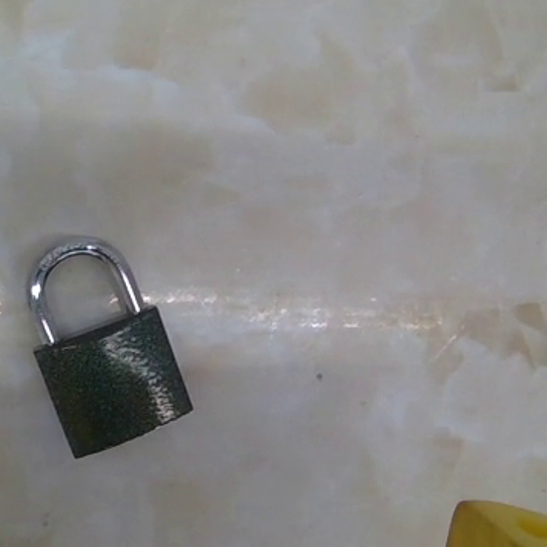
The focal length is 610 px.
Query: If I flick the silver shackle sideways toward whichever left-or-right border of the image is closest, does it go right or left?
A. left
B. right
Result: A
Query: Picture a shutter sliding up over the image from the bottom. Which gets covered first: the silver shackle or the padlock?
A. the silver shackle
B. the padlock
Result: B
Query: Suppose a camera move to centre the silver shackle is too small. Which side of centre will the silver shackle still be on, right or left?
A. left
B. right
Result: A
